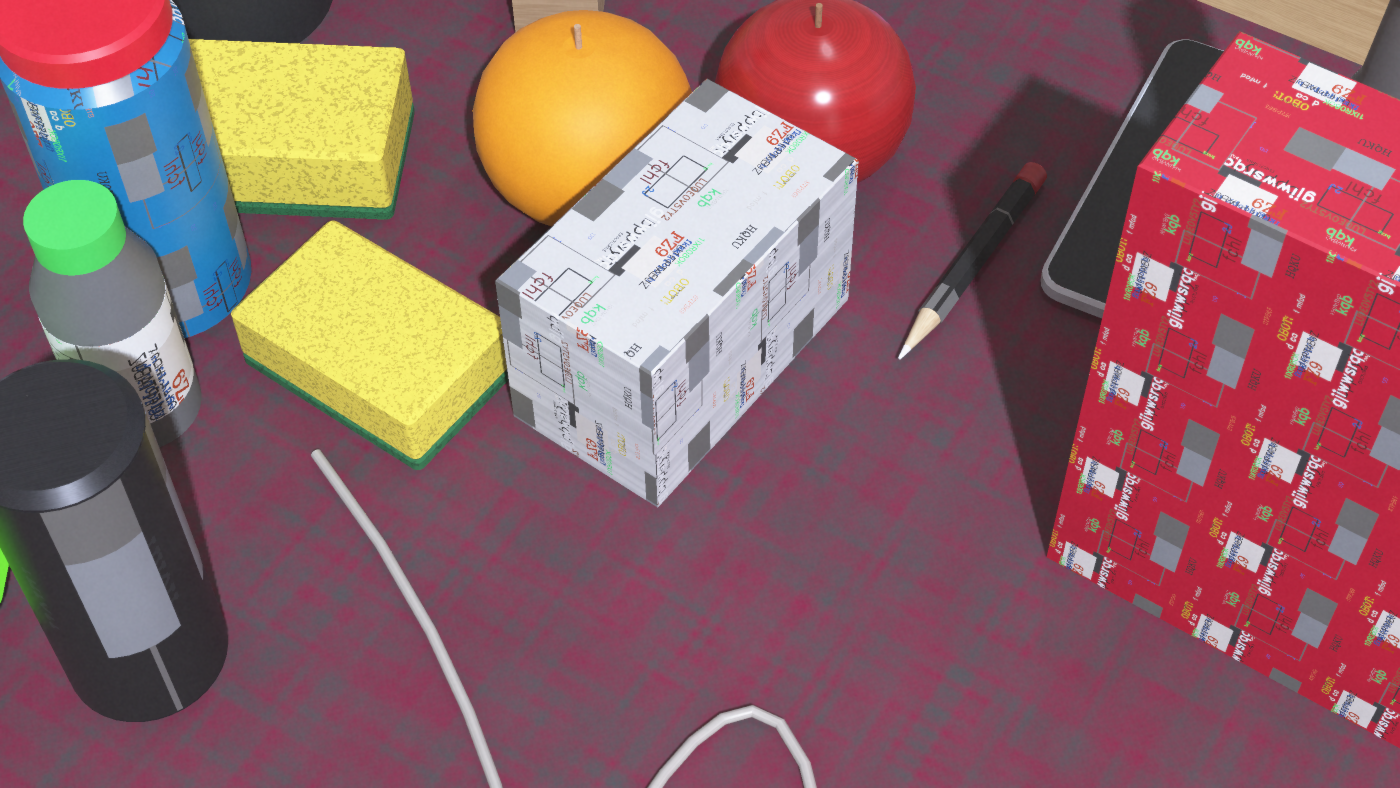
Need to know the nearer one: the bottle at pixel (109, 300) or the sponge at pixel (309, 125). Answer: The bottle
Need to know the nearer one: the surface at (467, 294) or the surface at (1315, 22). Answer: The surface at (467, 294)
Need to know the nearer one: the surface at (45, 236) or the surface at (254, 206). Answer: The surface at (45, 236)
